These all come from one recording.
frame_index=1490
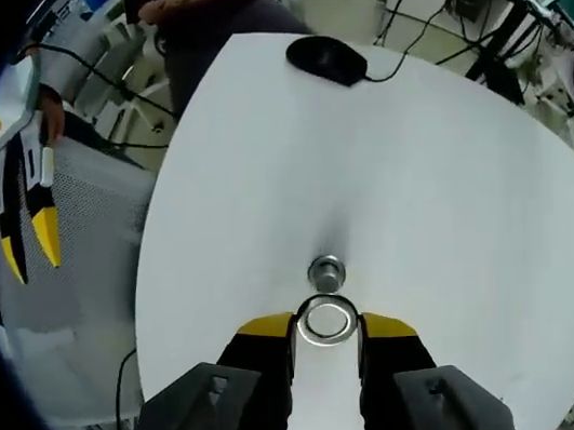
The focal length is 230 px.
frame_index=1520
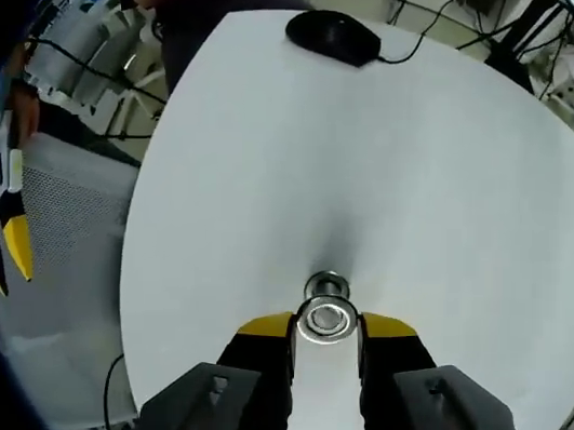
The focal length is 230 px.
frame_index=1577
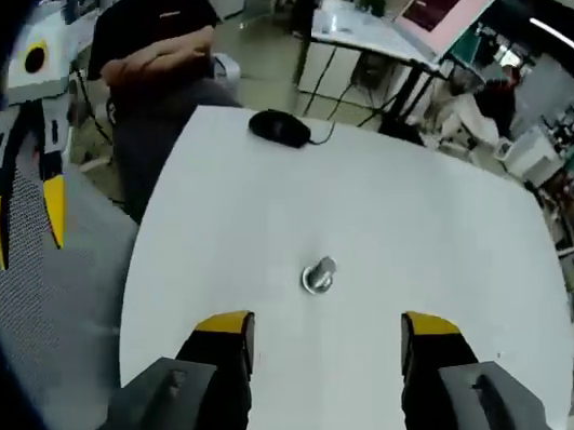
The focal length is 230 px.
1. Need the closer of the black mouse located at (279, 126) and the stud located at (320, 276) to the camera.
stud
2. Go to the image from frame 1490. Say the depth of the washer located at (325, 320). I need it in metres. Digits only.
0.225
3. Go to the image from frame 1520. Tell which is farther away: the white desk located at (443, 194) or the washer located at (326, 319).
white desk
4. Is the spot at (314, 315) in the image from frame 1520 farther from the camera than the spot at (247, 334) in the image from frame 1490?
yes
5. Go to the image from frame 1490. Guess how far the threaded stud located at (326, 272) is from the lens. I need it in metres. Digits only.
0.165
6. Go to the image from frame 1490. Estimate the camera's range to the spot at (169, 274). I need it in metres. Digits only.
0.261
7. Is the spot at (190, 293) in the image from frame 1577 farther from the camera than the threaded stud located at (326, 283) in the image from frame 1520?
yes
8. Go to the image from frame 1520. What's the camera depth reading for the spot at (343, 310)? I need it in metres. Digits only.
0.122
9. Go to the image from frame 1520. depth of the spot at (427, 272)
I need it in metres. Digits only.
0.177
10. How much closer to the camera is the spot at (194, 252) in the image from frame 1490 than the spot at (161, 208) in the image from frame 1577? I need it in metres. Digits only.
0.039
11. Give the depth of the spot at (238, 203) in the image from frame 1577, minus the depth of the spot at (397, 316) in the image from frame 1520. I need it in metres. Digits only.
0.141
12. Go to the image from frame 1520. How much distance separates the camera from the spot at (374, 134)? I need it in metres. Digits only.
0.194
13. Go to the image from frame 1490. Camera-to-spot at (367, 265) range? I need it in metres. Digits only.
0.225
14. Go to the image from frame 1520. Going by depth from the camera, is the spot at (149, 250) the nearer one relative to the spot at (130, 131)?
yes
